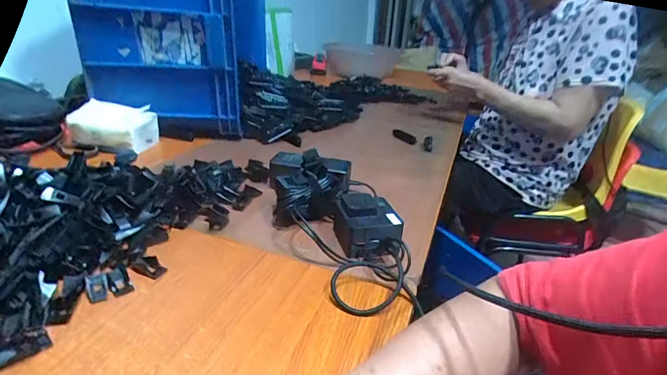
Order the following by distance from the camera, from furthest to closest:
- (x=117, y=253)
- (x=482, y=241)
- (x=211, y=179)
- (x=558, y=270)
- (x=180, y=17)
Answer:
(x=482, y=241) → (x=180, y=17) → (x=211, y=179) → (x=117, y=253) → (x=558, y=270)

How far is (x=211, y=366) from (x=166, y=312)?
88 millimetres

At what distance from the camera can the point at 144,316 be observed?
0.377m

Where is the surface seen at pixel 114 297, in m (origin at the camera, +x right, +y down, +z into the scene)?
(-0.228, 0.114, 0.397)

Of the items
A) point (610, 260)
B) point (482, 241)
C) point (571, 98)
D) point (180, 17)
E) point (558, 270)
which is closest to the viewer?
point (610, 260)

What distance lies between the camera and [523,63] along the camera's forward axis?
1.050 meters

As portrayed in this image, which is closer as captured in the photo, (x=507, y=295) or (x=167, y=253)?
(x=507, y=295)

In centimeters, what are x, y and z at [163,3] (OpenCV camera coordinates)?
(-36.9, -40.1, 83.0)

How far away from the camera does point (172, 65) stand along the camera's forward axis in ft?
2.624

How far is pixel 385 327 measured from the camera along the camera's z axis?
38.0 centimetres

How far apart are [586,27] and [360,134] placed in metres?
0.587

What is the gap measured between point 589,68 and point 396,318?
83.4cm

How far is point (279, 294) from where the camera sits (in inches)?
16.14

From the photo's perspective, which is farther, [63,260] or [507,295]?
[63,260]

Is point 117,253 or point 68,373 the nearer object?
point 68,373

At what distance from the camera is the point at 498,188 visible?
1.012 meters

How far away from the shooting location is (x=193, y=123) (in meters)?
0.851

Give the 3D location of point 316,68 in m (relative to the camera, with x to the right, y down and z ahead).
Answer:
(-0.079, -0.564, 1.804)

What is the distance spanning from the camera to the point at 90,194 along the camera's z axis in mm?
498

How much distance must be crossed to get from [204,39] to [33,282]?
0.566m

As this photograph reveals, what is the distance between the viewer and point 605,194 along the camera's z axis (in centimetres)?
104.3

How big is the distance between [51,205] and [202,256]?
0.195 meters

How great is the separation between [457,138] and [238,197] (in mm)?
670
